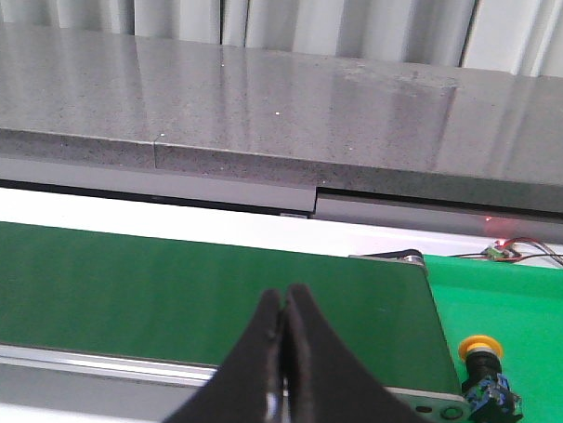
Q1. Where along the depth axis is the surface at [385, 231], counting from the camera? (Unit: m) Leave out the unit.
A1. 0.633

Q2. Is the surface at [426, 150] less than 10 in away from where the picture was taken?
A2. no

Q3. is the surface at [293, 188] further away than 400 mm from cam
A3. yes

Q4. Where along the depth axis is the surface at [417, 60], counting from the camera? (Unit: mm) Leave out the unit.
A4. 1086

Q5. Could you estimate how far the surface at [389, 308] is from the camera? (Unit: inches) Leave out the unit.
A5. 16.0

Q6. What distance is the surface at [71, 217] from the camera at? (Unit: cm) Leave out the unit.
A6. 62.3

